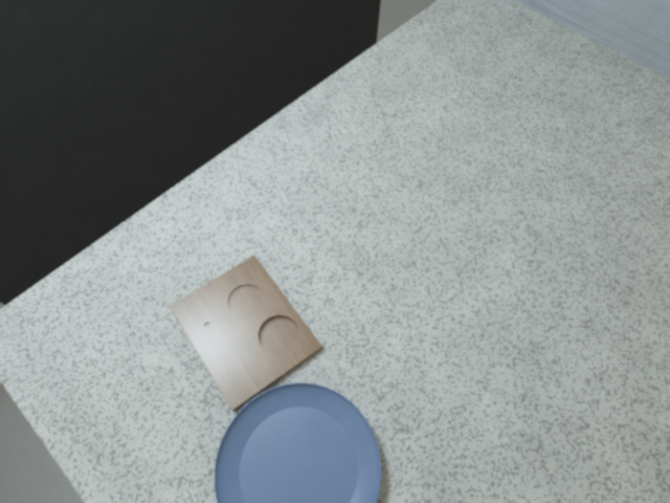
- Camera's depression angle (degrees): 61
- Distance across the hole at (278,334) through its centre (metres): 0.053
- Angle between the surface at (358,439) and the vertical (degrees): 65
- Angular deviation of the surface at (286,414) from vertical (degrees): 89
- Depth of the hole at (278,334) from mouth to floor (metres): 0.008
